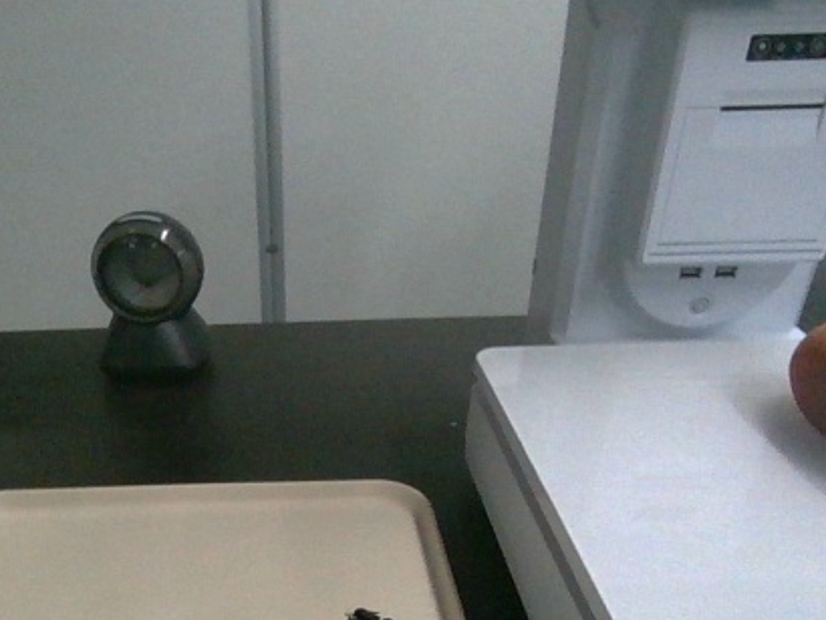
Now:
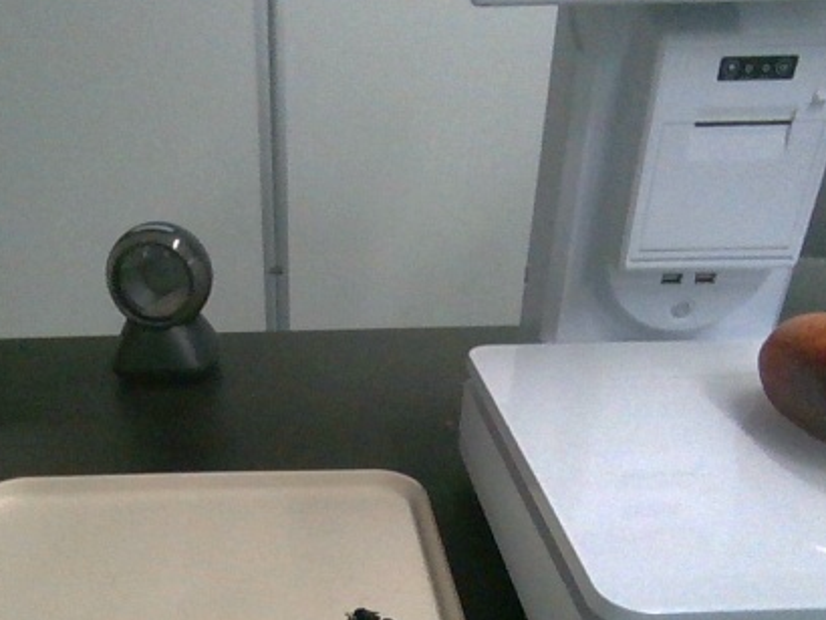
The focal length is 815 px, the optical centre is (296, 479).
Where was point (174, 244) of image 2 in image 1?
[162, 235]
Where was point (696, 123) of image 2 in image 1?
[722, 108]
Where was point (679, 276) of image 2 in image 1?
[699, 270]
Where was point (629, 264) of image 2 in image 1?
[647, 259]
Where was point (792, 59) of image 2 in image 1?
out of view
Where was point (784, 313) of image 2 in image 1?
[808, 309]
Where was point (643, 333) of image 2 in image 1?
[659, 330]
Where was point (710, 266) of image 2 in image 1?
[732, 260]
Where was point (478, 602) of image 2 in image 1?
out of view
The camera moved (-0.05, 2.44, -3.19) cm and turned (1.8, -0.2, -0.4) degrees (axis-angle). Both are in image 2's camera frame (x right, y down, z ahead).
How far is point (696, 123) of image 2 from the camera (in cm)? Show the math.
In image 1: (722, 108)
Lens distortion: small
Without the rotation = (722, 108) rotated by (-1.8, 0.2, 0.4) degrees = (722, 141)
Disparity in x = 722 − 696 = 26 px
Pixels from centre = 722 − 296 = 426 px
Depth = (focal length × move right − pixels from centre × move ahead) ÷ disparity = (815 × (-0.05) − 426 × (-3.19)) ÷ 26 = (-40.75 − (-1358.94)) ÷ 26 = 1318.19 ÷ 26 = 50.7 cm
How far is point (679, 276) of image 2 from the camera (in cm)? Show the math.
In image 1: (699, 270)
Lens distortion: small
Without the rotation = (699, 270) rotated by (-1.8, 0.2, 0.4) degrees = (701, 300)
Disparity in y = 300 − 276 = 24 px
Pixels from centre = 300 − 479 = -179 px
Depth = (focal length × move down − pixels from centre × move ahead) ÷ disparity = (815 × 2.44 − (-179) × (-3.19)) ÷ 24 = (1988.6 − 571.01) ÷ 24 = 1417.59 ÷ 24 = 59.1 cm
